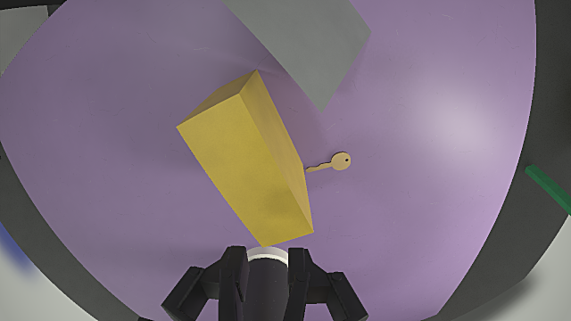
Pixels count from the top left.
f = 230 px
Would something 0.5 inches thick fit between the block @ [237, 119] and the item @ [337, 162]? No.
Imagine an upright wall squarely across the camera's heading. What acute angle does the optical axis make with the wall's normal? About 60 deg.
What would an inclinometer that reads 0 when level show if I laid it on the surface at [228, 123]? About 0 deg.
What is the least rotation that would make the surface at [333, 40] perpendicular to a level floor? About 40 deg.
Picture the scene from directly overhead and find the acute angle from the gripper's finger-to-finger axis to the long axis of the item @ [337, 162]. About 25 deg.
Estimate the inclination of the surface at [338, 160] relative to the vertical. About 90 deg.
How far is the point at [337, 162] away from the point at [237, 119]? About 7.0 inches.
